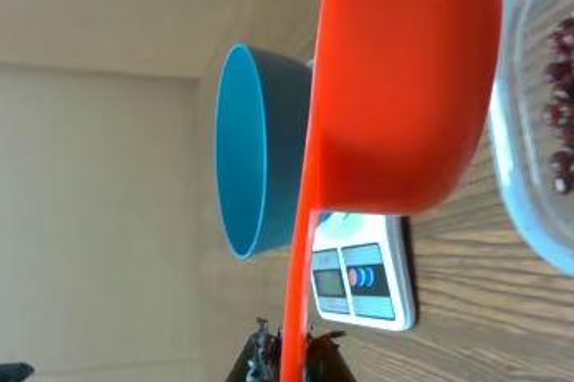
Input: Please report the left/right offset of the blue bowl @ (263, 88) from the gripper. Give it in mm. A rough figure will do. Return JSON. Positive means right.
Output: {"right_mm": -29}
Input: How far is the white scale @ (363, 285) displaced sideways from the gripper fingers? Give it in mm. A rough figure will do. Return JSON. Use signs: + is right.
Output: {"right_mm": 42}
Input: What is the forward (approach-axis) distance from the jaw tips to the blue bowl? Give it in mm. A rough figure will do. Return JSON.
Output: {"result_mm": 275}
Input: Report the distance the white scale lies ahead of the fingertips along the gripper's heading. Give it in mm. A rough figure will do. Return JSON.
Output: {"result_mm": 262}
